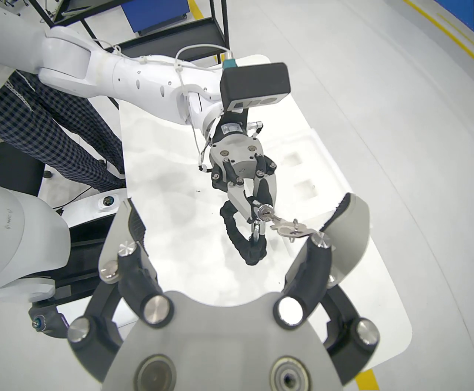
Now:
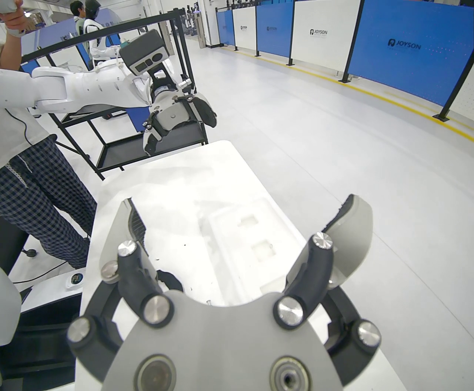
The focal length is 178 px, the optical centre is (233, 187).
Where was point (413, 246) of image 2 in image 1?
[418, 192]
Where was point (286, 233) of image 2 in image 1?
[329, 175]
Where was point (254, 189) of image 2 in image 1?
[295, 123]
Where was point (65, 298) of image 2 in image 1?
[100, 218]
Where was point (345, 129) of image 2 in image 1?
[386, 53]
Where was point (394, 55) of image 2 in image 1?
out of view
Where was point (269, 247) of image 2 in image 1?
[311, 187]
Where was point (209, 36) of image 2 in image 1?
out of view
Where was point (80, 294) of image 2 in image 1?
[115, 214]
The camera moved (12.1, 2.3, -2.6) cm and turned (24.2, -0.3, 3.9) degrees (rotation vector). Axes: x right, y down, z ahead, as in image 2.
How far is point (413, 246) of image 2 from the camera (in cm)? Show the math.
In image 1: (418, 192)
Lens distortion: too large to triangulate
Depth by eye: about 98.7 cm
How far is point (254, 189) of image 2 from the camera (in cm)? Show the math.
In image 1: (295, 123)
Lens distortion: small
With the camera's turn undone = (295, 123) rotated by (-24.2, 0.3, -3.9) degrees = (291, 197)
Parallax in x = 291 - 254 = 37 px
Pixels from centre = 291 - 233 = 58 px
Depth = (focal length * move right - pixels from centre * move ahead) / parallax = (178 * 12.1 - 58 * (-2.6)) / 37 = (2153.8 - (-150.8)) / 37 = 2304.6 / 37 = 62.3 cm
